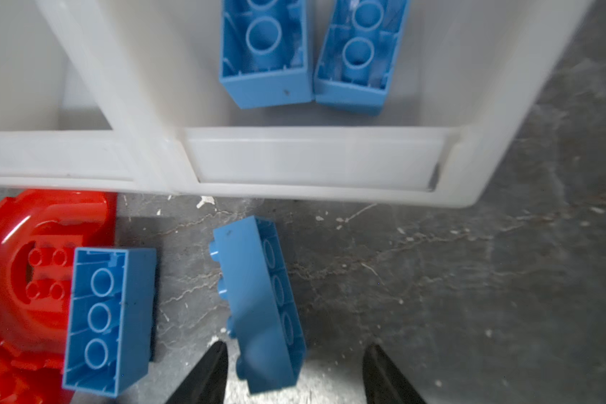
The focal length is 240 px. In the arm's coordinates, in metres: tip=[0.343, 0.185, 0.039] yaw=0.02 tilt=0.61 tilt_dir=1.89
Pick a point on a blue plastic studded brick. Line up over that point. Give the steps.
Blue plastic studded brick: pixel (264, 325)
Where the gripper would land: (294, 353)
Gap right in the picture ~ -0.012 m
Gap up in the picture ~ 0.009 m
Picture right, in the arm's axes = (cos(yaw), sin(yaw)) = (cos(0.02), sin(0.02)) = (1.000, 0.020)
Picture up, in the arm's axes = (-sin(yaw), cos(yaw)) = (-0.020, 1.000)
Move = gap right * picture right + gap up * picture up = -0.012 * (1.000, 0.020) + 0.009 * (-0.020, 1.000) = (-0.012, 0.009) m
Target = tip + move = (0.343, 0.185) + (-0.012, 0.009) = (0.331, 0.194) m
Length of the move = sqrt((-0.012)**2 + 0.009**2) = 0.015 m
Lined up before the move (within 0.02 m)? 0.015 < 0.02, so yes
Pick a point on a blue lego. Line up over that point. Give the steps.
Blue lego: pixel (266, 65)
Where the gripper would land: (294, 353)
Gap right in the picture ~ -0.007 m
Gap up in the picture ~ 0.099 m
Picture right, in the arm's axes = (cos(yaw), sin(yaw)) = (cos(0.02), sin(0.02)) = (1.000, 0.020)
Picture up, in the arm's axes = (-sin(yaw), cos(yaw)) = (-0.020, 1.000)
Move = gap right * picture right + gap up * picture up = -0.007 * (1.000, 0.020) + 0.099 * (-0.020, 1.000) = (-0.009, 0.099) m
Target = tip + move = (0.343, 0.185) + (-0.009, 0.099) = (0.334, 0.284) m
Length of the move = sqrt((-0.009)**2 + 0.099**2) = 0.099 m
Lined up before the move (within 0.02 m)? 0.099 >= 0.02, so no
